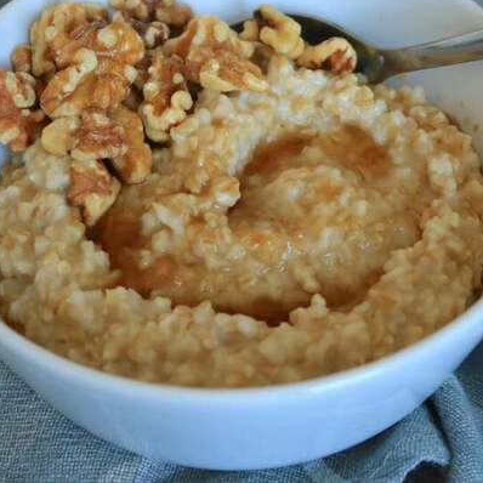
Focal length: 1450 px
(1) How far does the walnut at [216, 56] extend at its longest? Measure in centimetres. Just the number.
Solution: 2.5
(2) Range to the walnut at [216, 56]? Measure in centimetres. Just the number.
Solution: 35.6
